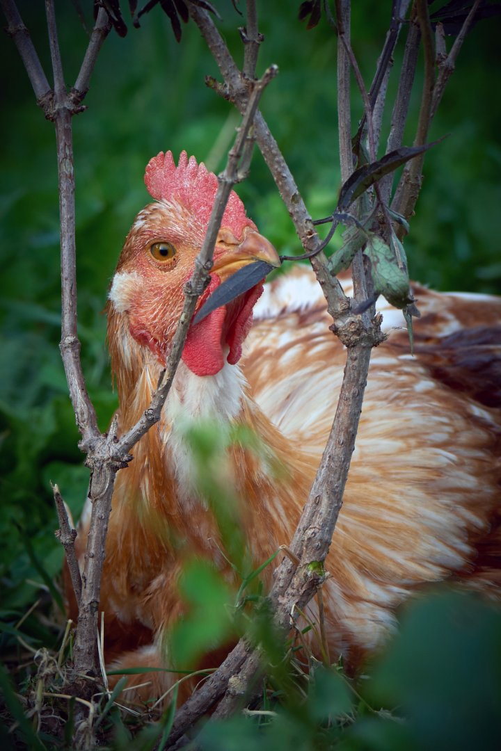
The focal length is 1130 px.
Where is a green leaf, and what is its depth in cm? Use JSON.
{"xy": [388, 272], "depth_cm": 42.3}
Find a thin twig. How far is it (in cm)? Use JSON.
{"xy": [402, 101], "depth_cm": 47.2}
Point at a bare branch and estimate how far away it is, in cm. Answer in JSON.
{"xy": [71, 282], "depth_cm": 50.4}
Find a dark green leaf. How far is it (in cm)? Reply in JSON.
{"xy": [376, 172], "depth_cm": 43.3}
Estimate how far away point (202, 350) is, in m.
0.52
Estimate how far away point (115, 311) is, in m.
0.55
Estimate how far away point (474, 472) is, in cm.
60.6
